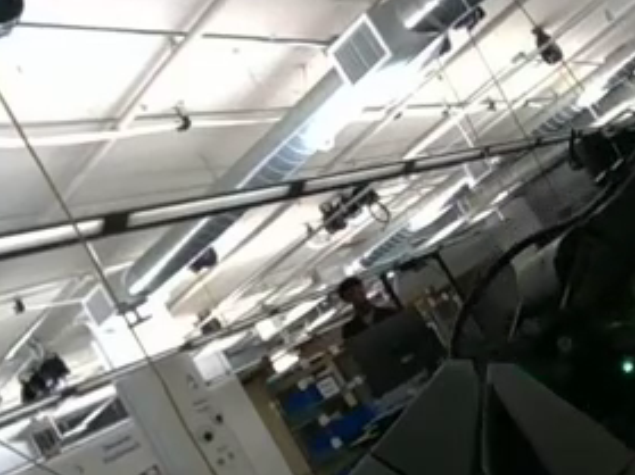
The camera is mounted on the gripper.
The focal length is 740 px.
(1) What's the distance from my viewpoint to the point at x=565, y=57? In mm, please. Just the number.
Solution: 5142
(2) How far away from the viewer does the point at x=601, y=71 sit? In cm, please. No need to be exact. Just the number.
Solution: 516
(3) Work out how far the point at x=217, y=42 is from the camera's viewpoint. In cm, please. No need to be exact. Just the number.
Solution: 362
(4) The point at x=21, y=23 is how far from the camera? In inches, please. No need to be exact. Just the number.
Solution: 113
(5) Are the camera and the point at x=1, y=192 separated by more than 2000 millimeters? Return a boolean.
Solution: true
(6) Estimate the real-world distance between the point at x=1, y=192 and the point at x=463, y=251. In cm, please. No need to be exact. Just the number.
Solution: 294
